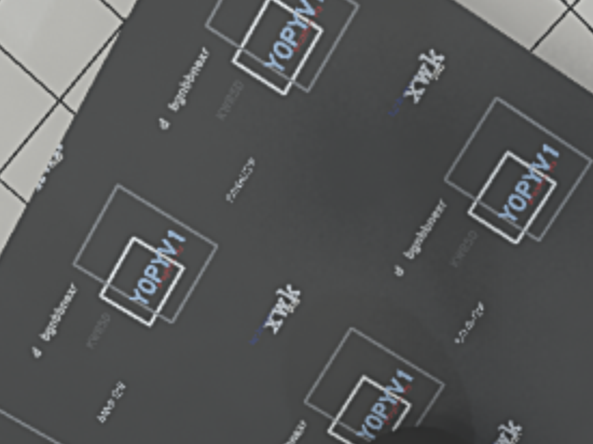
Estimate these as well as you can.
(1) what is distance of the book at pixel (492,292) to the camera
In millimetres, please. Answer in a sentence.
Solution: The distance from the camera to the book at pixel (492,292) is 188 millimeters.
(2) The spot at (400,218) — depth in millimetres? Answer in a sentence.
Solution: The distance from the camera to the spot at (400,218) is 189 millimeters.
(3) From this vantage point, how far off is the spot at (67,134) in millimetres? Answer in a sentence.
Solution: Seen from the camera, the spot at (67,134) lies at a depth of 198 millimeters.
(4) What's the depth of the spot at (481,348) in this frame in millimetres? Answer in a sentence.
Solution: The camera sees the spot at (481,348) at a depth of 189 millimeters.
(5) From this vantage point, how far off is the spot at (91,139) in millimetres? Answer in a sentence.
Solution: The depth of the spot at (91,139) is 197 millimeters.
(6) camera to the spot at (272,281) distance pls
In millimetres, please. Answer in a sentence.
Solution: Seen from the camera, the spot at (272,281) lies at a depth of 194 millimeters.
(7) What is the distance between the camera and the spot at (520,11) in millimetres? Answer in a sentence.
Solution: The spot at (520,11) is at a depth of 209 millimeters.
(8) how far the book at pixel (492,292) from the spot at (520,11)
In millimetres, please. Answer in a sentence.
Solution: The vector from the book at pixel (492,292) to the spot at (520,11) has a length of 71 millimeters.
